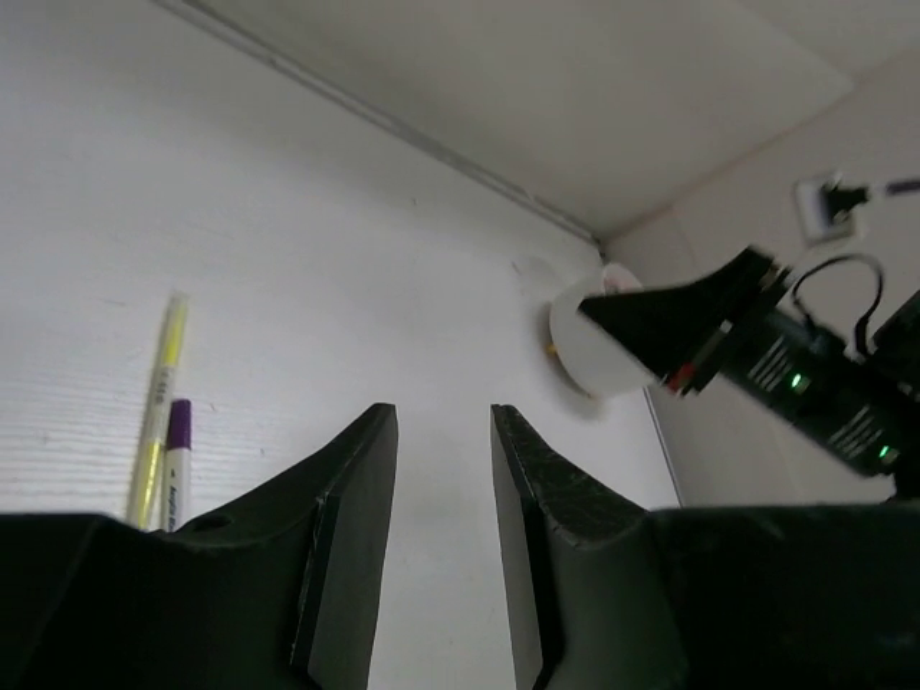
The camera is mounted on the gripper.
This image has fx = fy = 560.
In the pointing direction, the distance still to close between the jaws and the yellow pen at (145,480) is 5 cm.
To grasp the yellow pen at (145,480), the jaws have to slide left.
